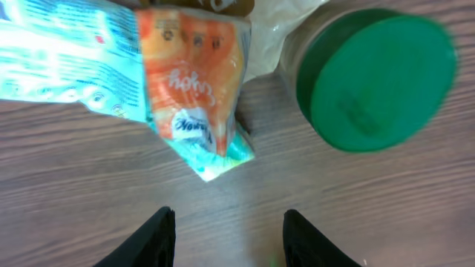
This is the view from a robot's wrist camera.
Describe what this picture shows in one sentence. A shiny blue and orange wrapper lies beside a container with a round green end on a brown wooden surface, with two dark gripper fingers at the bottom edge.
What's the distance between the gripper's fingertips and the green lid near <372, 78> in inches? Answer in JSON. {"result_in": 3}
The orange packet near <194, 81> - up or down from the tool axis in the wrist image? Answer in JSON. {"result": "up"}
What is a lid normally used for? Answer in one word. Covering
